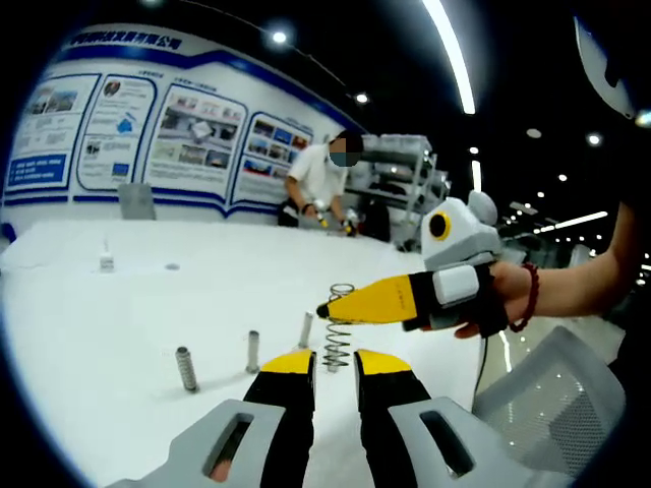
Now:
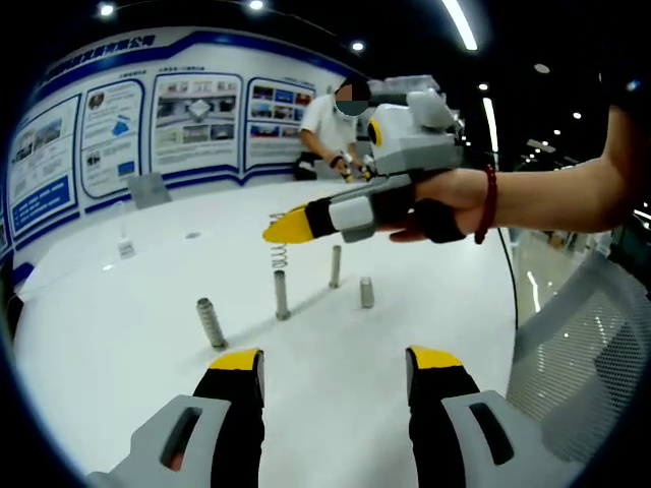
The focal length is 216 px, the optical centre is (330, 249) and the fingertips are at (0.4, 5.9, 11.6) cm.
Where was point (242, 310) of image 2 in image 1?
[214, 359]
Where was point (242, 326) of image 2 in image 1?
[213, 374]
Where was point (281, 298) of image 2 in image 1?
[252, 354]
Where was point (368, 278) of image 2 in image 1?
[335, 344]
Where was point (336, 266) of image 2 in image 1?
[306, 330]
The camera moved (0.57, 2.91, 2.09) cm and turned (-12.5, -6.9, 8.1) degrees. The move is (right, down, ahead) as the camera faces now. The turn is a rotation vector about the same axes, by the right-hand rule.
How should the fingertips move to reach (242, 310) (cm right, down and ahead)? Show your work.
Match in image 1: (214, 359)
Lens distortion: too large to triangulate
Depth by eye ≈ 23.4 cm
Right of the camera ≈ -10.5 cm
Down from the camera ≈ 7.3 cm
From the fingertips = (right, down, depth) - fingertips = (-10.5, 7.3, 23.4) - (0.4, 5.9, 11.6) = (-10.9, 1.4, 11.8) cm
Between the fingers? no
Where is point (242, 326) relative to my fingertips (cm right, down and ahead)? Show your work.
Match in image 1: (213, 374)
Lens distortion: too large to triangulate
Depth by eye ≈ 21.0 cm
Right of the camera ≈ -9.6 cm
Down from the camera ≈ 8.5 cm
From the fingertips = (right, down, depth) - fingertips = (-9.6, 8.5, 21.0) - (0.4, 5.9, 11.6) = (-10.0, 2.6, 9.4) cm
Between the fingers? no
